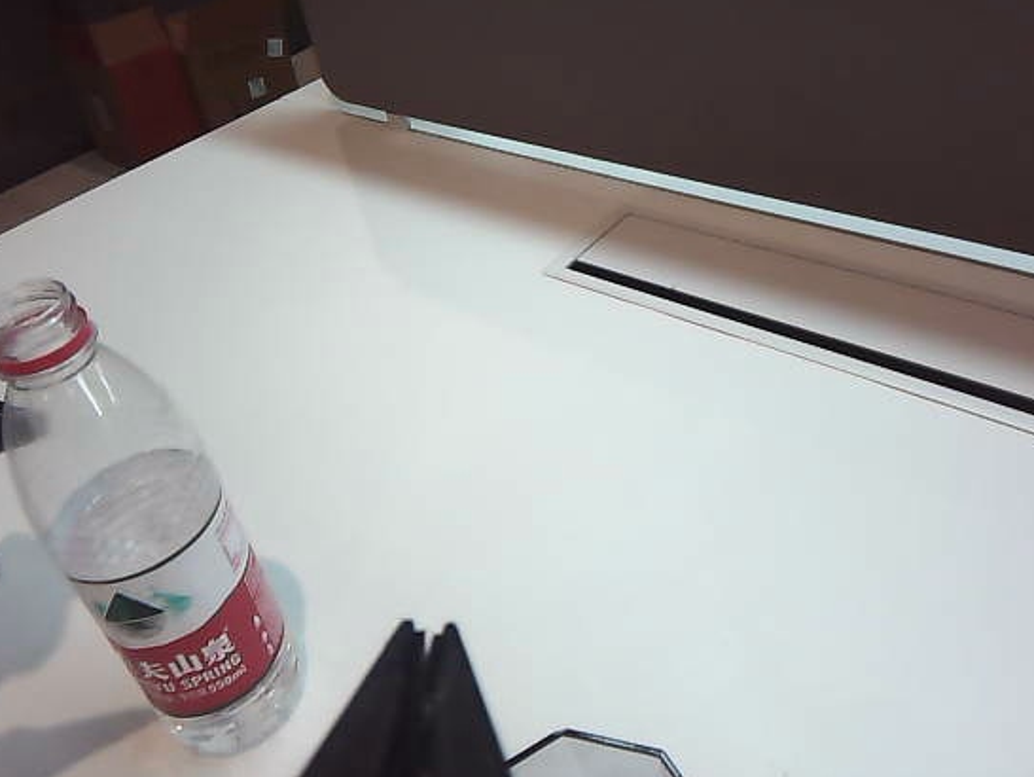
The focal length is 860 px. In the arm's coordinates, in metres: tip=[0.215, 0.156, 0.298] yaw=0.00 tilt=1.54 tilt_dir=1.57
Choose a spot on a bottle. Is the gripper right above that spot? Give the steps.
Bottle: pixel (116, 480)
Spot straight below the gripper: below the picture
Error right in the picture ≈ -0.138 m
Error up in the picture ≈ 0.154 m
Picture right, in the arm's axes = (cos(yaw), sin(yaw)) = (cos(0.00), sin(0.00)) = (1.000, 0.000)
Picture up, in the arm's axes = (-sin(yaw), cos(yaw)) = (0.000, 1.000)
Move = error right · picture right + error up · picture up = -0.138 · (1.000, 0.000) + 0.154 · (0.000, 1.000) = (-0.138, 0.154) m
Target = tip + move = (0.215, 0.156) + (-0.138, 0.154) = (0.077, 0.310) m
Length of the move = √((-0.138)² + 0.154²) = 0.207 m
Lined up (within 0.02 m)? 0.207 ≥ 0.02, so no
